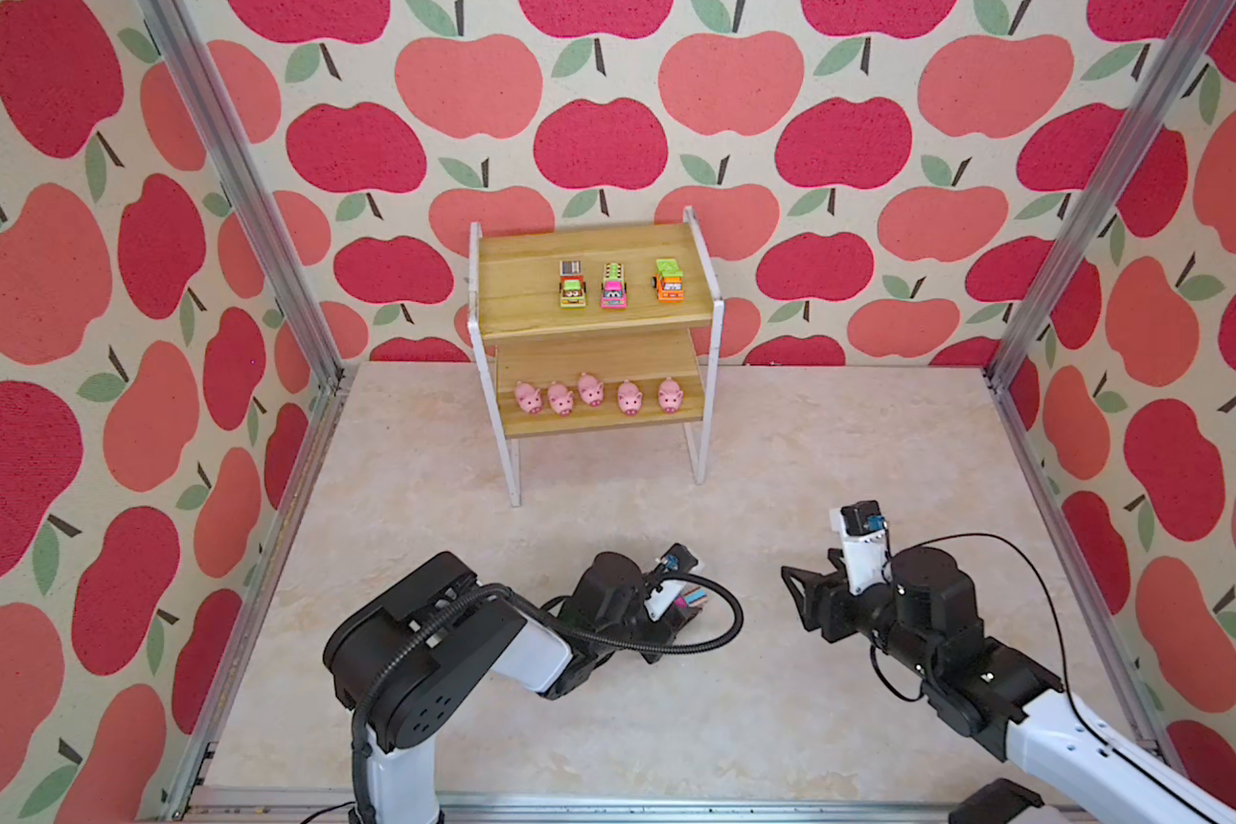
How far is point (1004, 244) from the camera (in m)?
1.085
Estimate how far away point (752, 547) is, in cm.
101.1
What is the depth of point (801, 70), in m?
0.903
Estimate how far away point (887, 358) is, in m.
1.267
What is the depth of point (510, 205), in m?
1.040
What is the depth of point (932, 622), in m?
0.623
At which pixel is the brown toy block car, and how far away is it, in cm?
(573, 287), 82.1 cm
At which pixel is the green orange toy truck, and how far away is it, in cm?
(668, 283), 83.2 cm
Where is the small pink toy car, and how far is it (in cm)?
(614, 297), 82.4 cm
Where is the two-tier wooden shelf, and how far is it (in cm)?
(577, 334), 81.6 cm
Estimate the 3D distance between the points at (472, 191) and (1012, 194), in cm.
78.7
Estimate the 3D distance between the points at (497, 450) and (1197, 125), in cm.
95.1
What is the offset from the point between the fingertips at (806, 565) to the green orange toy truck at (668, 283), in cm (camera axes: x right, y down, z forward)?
-16.3, -33.4, 0.4
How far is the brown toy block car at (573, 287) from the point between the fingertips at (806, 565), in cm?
42.7
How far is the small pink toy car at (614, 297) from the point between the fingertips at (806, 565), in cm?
38.8
